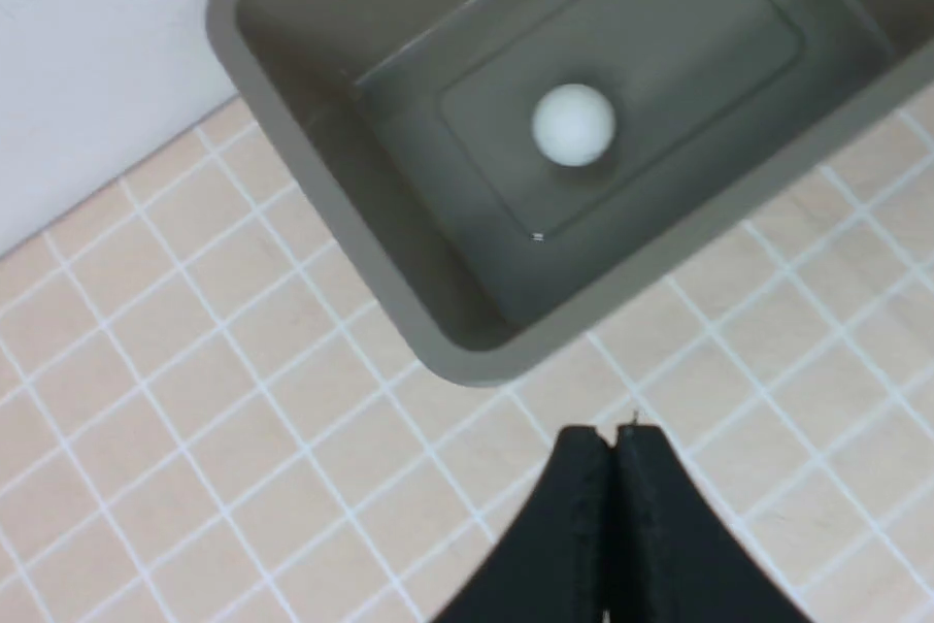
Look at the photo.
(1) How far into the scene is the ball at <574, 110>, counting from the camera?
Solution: Around 44.4 centimetres.
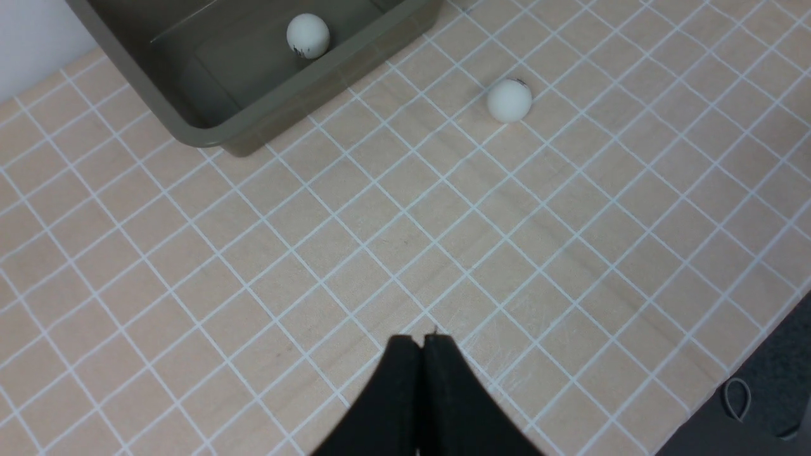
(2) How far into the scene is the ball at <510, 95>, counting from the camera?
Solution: Around 50.1 centimetres.
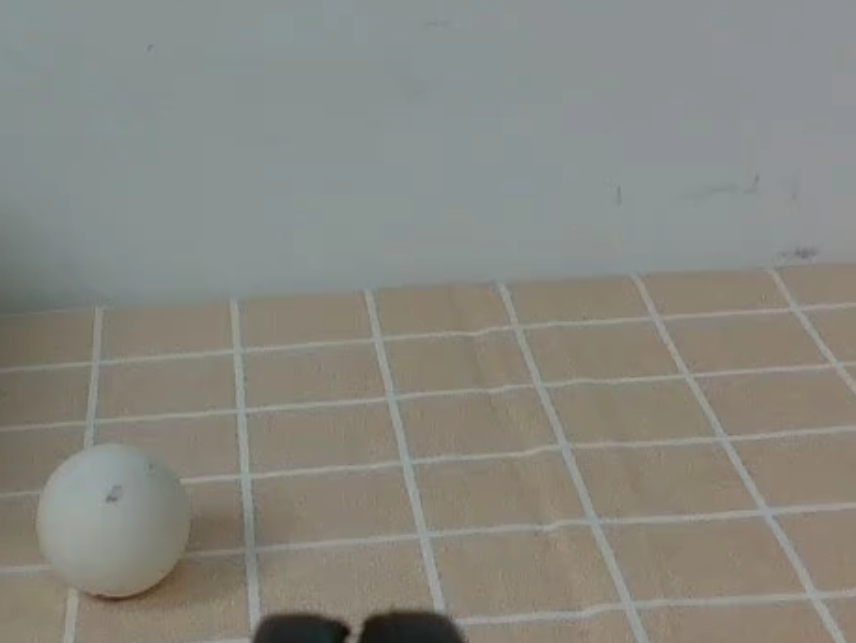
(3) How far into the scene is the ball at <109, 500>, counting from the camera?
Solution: Around 42.4 centimetres.
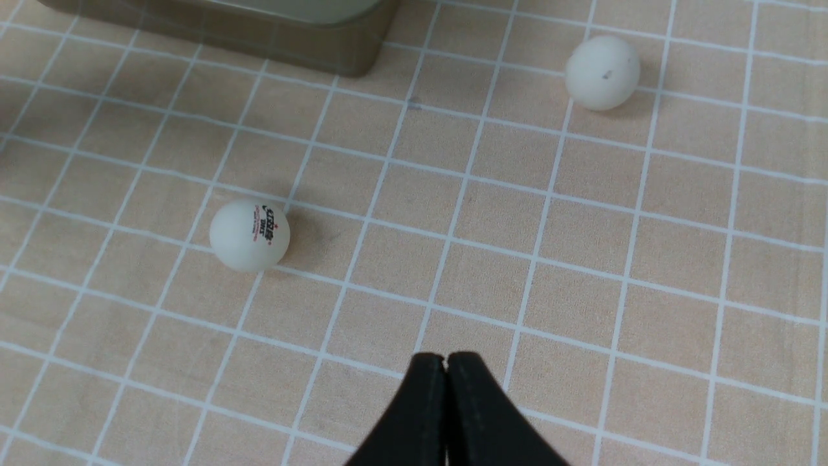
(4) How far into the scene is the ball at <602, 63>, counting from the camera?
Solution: Around 31.0 centimetres.
